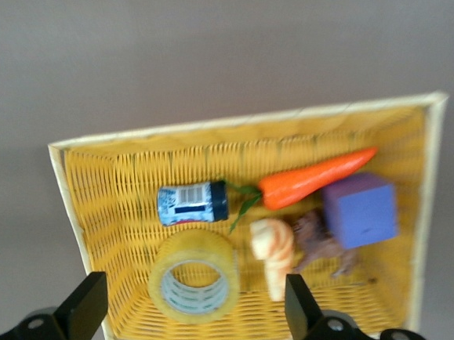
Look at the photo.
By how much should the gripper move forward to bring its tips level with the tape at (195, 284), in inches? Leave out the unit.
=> 9.6
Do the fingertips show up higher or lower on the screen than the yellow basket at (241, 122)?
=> lower
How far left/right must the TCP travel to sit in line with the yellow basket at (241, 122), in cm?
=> right 3.2
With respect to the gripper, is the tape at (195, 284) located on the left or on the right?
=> left
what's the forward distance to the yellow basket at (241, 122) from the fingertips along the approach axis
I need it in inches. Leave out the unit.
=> 5.1
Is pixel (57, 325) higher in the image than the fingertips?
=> no
